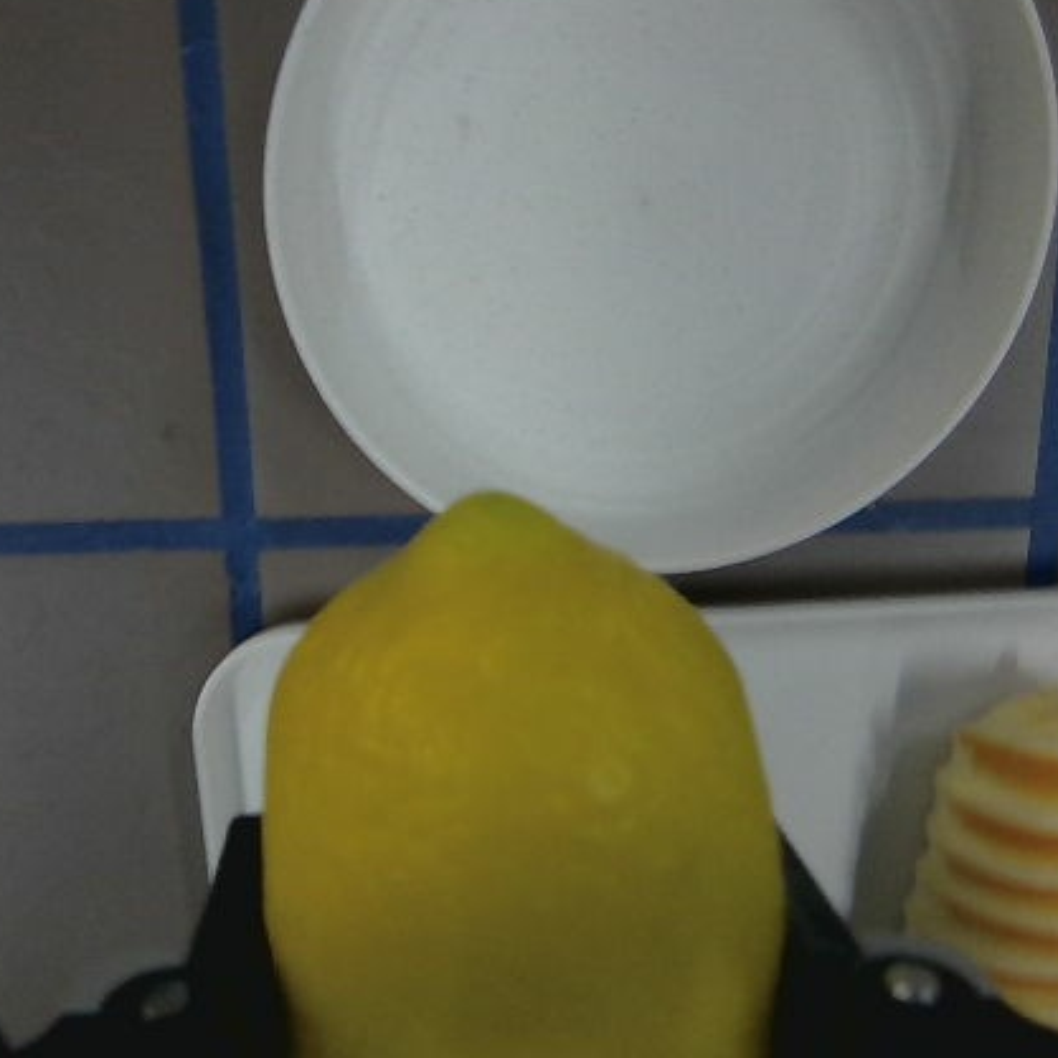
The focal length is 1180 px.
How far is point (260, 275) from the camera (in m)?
0.323
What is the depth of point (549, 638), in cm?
13.1
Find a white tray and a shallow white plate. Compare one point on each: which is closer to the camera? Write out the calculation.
White tray: at (861, 688), depth ≈ 35.6 cm
Shallow white plate: at (658, 176), depth ≈ 31.3 cm
Depths: 31.3 < 35.6
Closer: shallow white plate
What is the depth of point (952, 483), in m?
0.341
